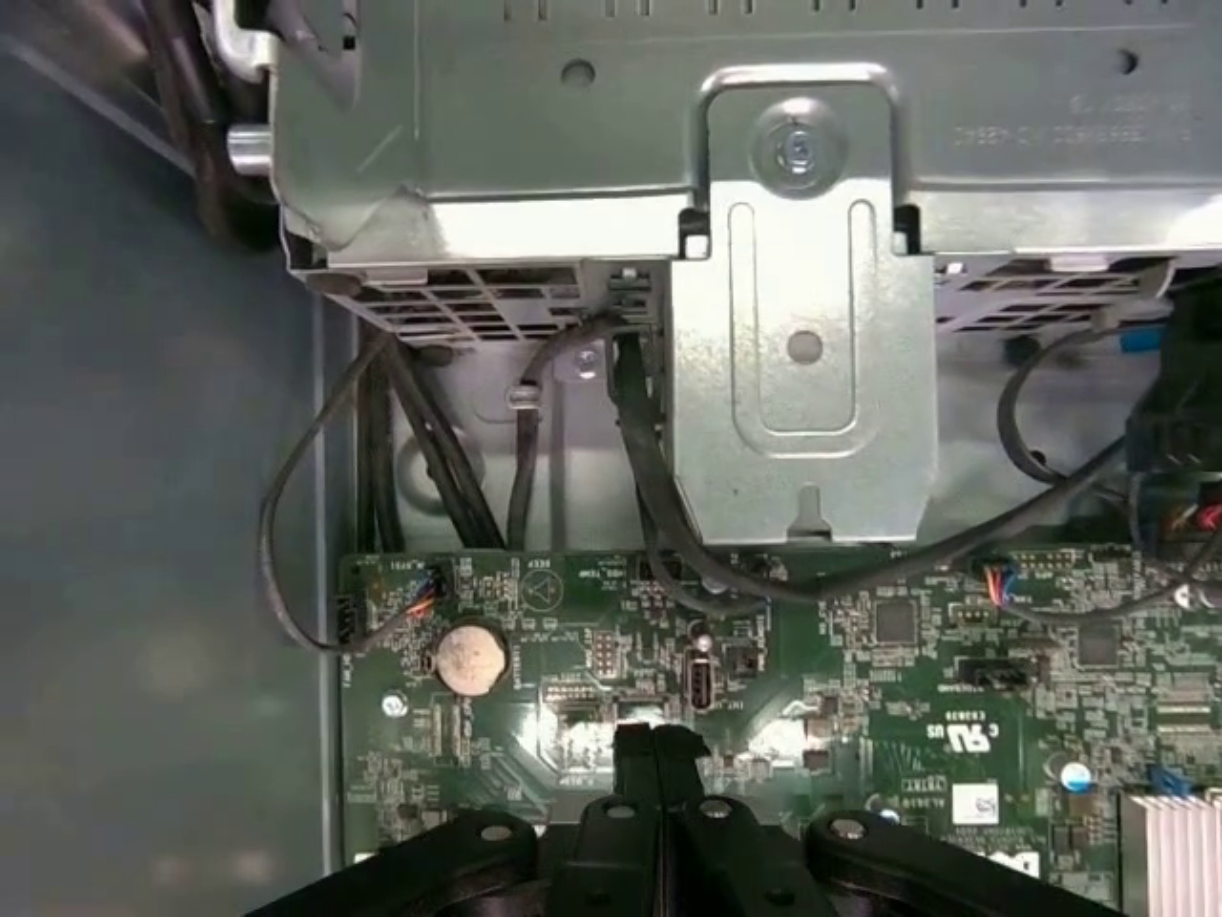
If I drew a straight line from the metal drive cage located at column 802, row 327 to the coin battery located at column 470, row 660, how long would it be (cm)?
13.4 cm
